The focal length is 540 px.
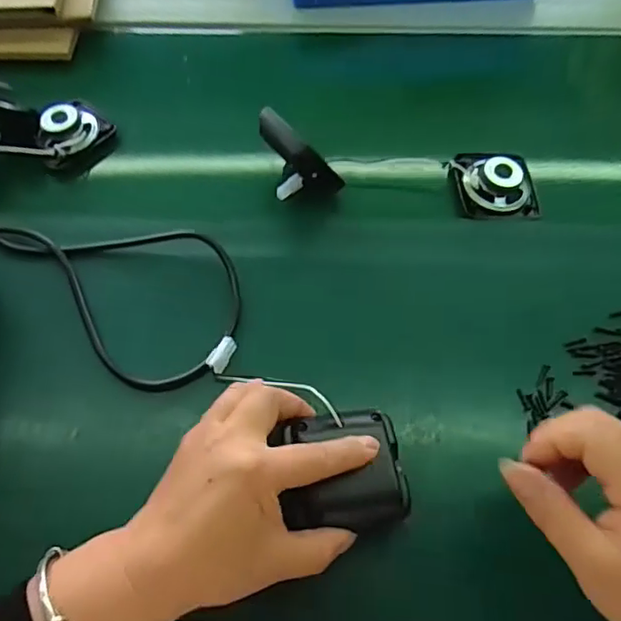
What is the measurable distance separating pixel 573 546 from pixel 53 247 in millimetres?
389

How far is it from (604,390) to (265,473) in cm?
25.4

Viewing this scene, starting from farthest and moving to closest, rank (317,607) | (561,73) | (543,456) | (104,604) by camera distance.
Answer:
(561,73), (317,607), (543,456), (104,604)

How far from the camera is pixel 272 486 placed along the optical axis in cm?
26.3

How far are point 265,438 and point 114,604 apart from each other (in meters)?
0.103

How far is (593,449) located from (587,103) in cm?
79.9

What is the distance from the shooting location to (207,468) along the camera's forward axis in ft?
0.884

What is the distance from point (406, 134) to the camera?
1056mm

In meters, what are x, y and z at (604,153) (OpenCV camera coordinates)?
(0.476, -0.255, 0.899)

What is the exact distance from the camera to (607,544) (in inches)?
9.85

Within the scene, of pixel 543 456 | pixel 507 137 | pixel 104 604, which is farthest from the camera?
pixel 507 137

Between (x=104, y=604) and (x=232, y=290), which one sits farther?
(x=232, y=290)

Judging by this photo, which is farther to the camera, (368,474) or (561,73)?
(561,73)

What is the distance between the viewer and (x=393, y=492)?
1.001 feet

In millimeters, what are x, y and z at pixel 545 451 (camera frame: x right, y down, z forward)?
(116, 69, 272)

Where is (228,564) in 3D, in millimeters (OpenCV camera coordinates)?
(-38, 119, 252)

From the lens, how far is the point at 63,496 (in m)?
0.395

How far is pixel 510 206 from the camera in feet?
1.523

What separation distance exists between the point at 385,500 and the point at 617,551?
0.111 m

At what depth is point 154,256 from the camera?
403 mm

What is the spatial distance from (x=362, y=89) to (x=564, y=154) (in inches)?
14.87

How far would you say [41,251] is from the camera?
16.15 inches

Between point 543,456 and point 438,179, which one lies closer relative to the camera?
point 543,456
